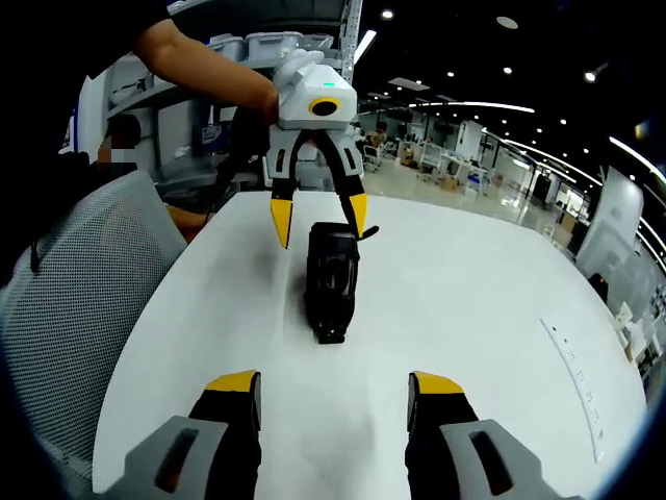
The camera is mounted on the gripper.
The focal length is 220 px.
### what is distance of the spot at (x=521, y=301) to the camera
I need it in cm. Answer in JSON.
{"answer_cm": 27.2}

### which one closer to camera, the spot at (x=256, y=263) or the spot at (x=342, y=259)? Answer in JSON.
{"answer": "spot at (x=342, y=259)"}

### Please give distance of the spot at (x=251, y=222) from the spot at (x=502, y=379). I need it in cm. Answer in JSON.
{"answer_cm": 45.1}

### Depth reading at the spot at (x=264, y=248), in cm? Answer in JSON.
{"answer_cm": 31.7}

### Which is the far one, the spot at (x=251, y=222) or the spot at (x=502, y=379)? Answer in JSON.
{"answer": "spot at (x=251, y=222)"}

